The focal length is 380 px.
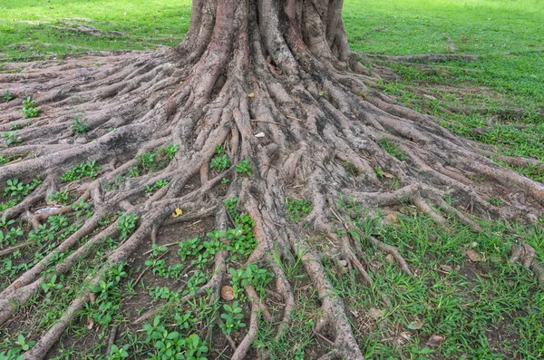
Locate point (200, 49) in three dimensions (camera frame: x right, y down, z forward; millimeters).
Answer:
(-1006, -1845, 5391)

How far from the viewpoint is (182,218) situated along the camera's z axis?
3.69 m

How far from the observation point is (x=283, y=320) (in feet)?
9.35

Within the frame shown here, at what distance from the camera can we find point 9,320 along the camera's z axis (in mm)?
2932

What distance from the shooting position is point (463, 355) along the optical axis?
2752mm

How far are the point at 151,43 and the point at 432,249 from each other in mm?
10064

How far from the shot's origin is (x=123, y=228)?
3.51 m

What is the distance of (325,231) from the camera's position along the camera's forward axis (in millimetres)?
3551

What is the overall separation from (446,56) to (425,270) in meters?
9.00

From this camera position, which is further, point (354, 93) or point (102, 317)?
point (354, 93)

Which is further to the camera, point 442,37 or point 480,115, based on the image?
point 442,37

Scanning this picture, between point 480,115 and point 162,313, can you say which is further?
point 480,115

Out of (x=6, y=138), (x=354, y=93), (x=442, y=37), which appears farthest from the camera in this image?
(x=442, y=37)

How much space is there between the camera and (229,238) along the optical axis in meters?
3.39

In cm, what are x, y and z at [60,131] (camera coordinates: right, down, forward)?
(-270, -62, 486)

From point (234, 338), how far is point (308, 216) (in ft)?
4.38

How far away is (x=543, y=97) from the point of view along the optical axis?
25.4ft

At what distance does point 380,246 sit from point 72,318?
260 centimetres

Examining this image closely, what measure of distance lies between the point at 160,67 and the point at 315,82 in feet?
7.70

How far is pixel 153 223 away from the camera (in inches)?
141

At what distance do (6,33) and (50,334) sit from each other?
1165 centimetres

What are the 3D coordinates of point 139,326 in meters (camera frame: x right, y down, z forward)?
(-0.99, 1.09, 2.83)

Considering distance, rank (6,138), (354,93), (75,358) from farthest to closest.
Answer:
1. (354,93)
2. (6,138)
3. (75,358)
